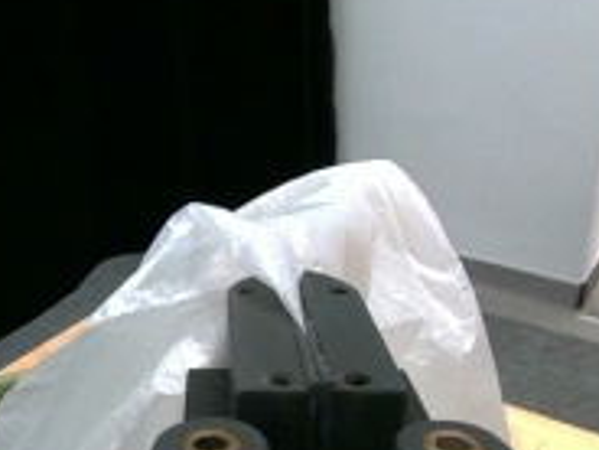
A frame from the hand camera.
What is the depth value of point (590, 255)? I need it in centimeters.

191.6cm

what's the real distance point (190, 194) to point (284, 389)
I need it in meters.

1.699m

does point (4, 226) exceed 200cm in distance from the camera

nope

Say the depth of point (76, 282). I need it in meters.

1.695m

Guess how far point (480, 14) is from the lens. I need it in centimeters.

179.7cm

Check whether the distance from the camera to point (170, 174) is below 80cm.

nope

